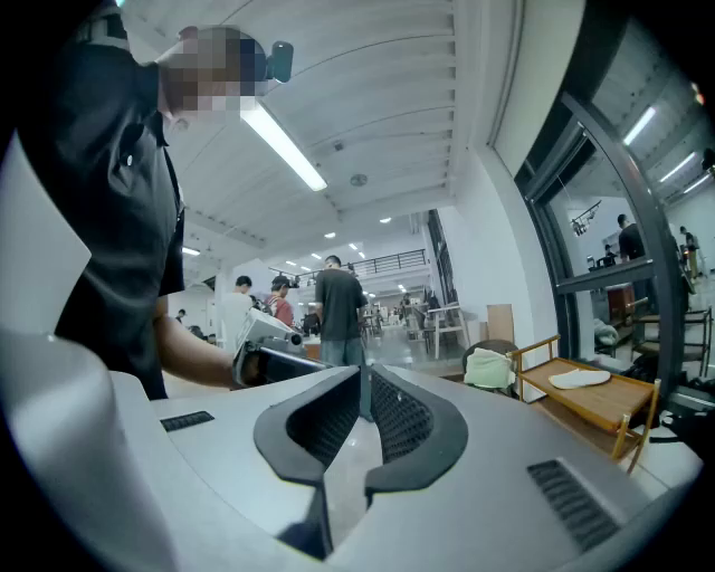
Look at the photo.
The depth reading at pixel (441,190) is 2.35 metres.
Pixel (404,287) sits 3.80 metres from the camera.
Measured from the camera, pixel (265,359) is 0.17 metres away.
